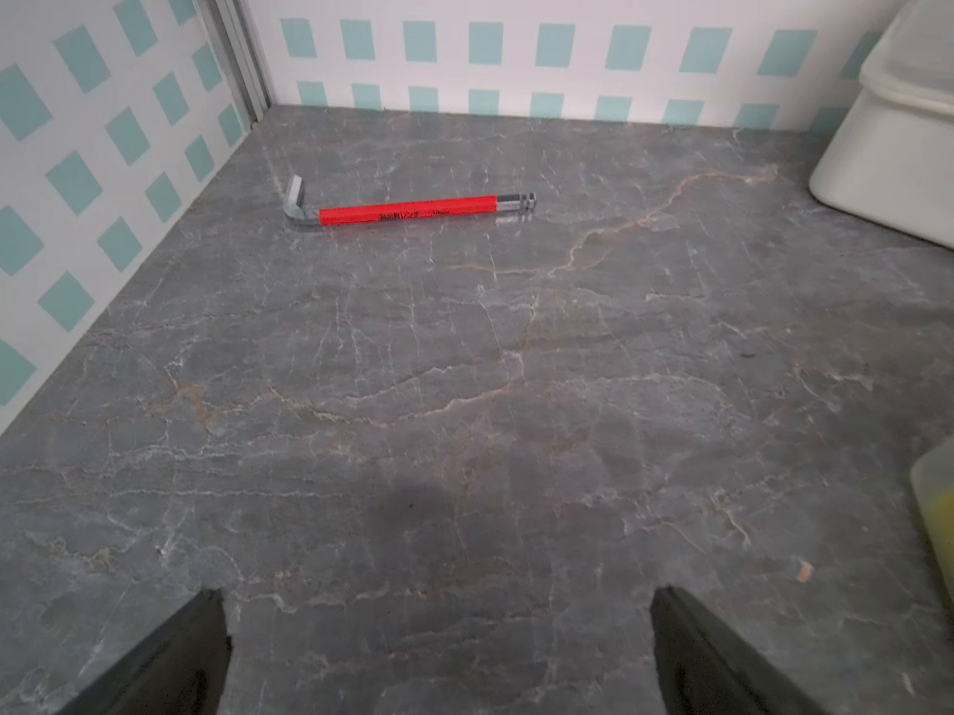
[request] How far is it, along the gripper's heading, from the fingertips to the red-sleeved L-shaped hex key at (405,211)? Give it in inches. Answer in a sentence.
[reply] Projected onto the approach axis, the distance from the fingertips to the red-sleeved L-shaped hex key at (405,211) comes to 10.2 inches.
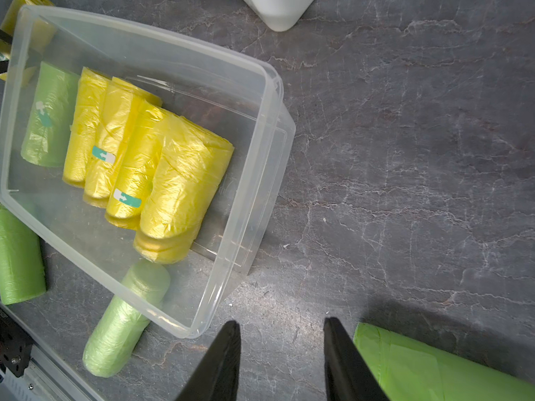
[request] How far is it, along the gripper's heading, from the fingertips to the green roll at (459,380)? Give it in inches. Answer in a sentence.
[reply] Projected onto the approach axis, the distance from the fingertips to the green roll at (459,380) comes to 1.4 inches.
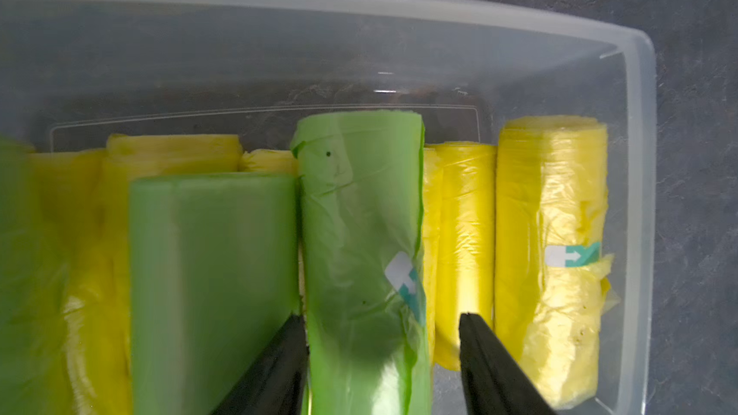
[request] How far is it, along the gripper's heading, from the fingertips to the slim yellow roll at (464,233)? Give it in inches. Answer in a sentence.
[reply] Projected onto the approach axis, the distance from the fingertips to the slim yellow roll at (464,233) comes to 2.7 inches.
